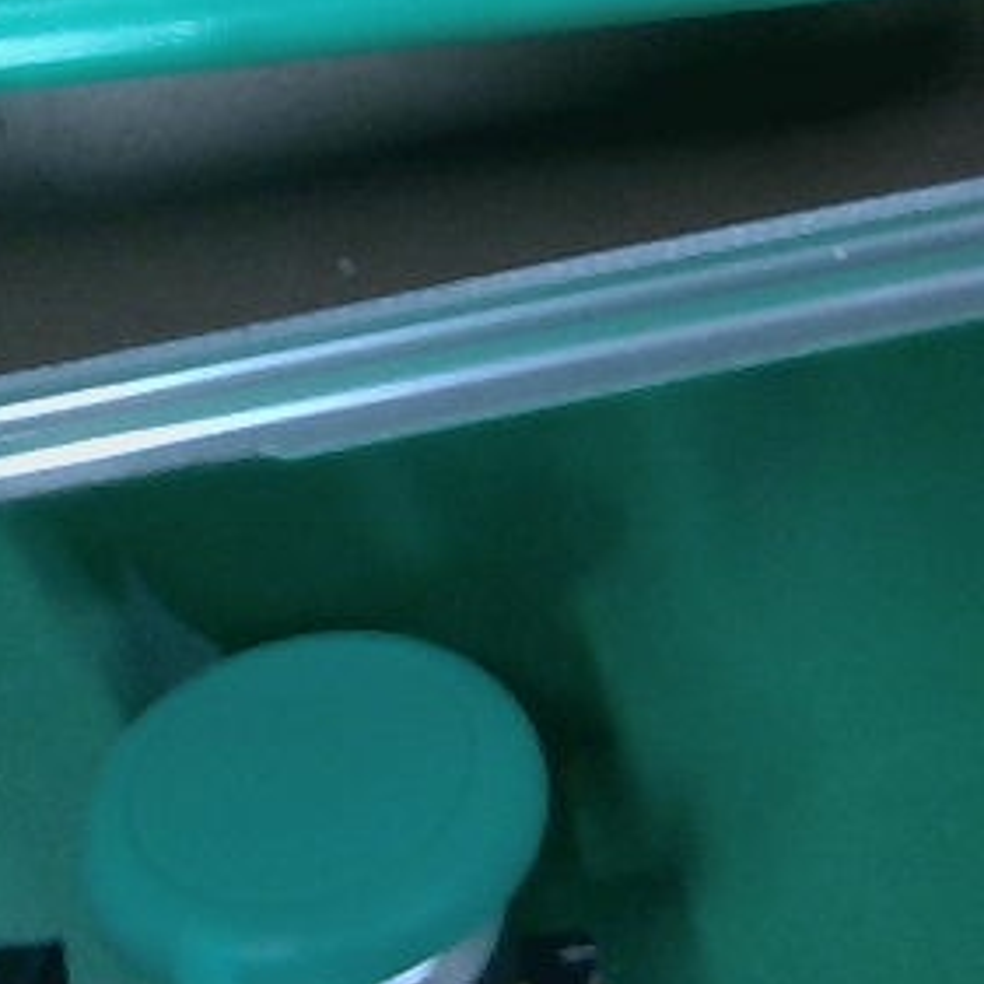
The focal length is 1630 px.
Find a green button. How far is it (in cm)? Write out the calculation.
Pixel: (323, 810)
Opposite edges: (103, 916), (523, 715)
Span in pixels = √((523 - 103)² + (916 - 715)²) = 466 px
Actual span ≈ 4.0 cm
Depth = focal length × actual span / span in pixels = 1630 × 4.0 / 466 = 14.0 cm
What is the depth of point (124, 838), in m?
0.140
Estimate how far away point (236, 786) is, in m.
0.142
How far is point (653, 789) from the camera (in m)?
0.155
